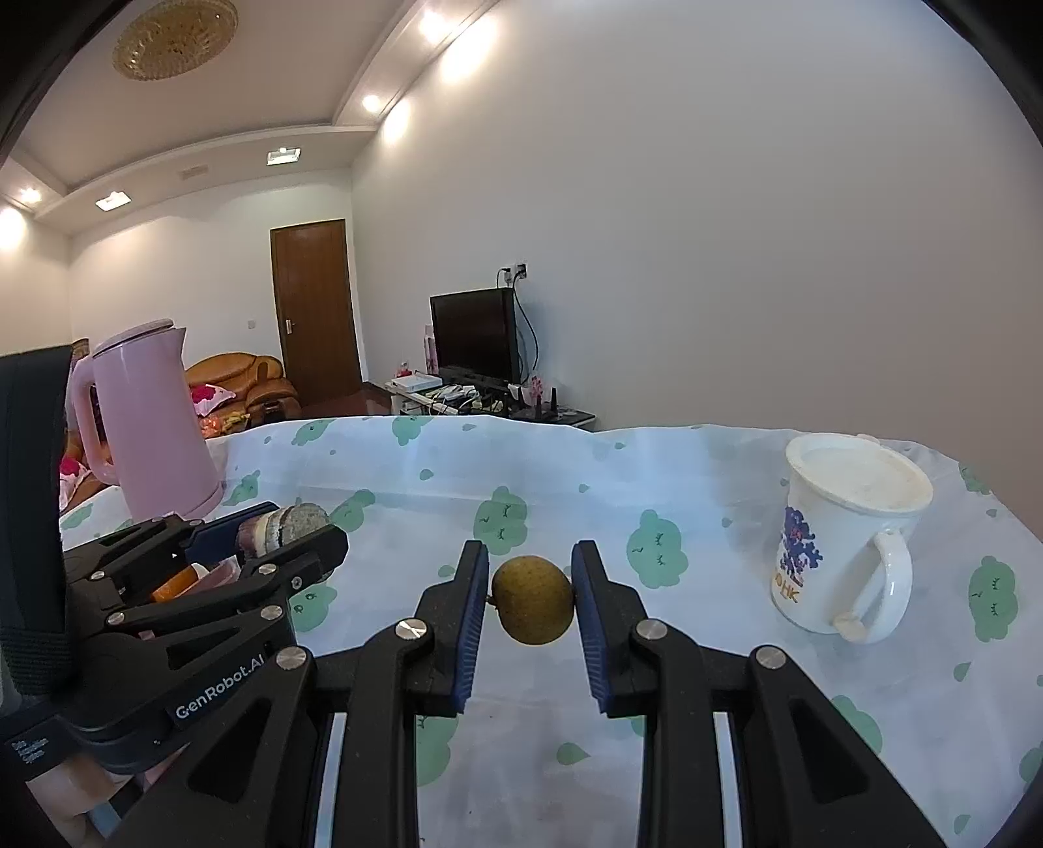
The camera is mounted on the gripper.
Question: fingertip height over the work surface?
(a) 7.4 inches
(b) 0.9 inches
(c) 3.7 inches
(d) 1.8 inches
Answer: (c)

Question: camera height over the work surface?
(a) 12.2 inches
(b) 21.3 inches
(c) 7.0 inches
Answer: (c)

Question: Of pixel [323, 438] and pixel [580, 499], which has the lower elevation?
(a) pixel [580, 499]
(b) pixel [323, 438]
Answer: (a)

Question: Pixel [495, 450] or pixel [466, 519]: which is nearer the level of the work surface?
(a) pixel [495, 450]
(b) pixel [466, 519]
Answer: (b)

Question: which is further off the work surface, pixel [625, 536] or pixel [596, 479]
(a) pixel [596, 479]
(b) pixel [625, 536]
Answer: (a)

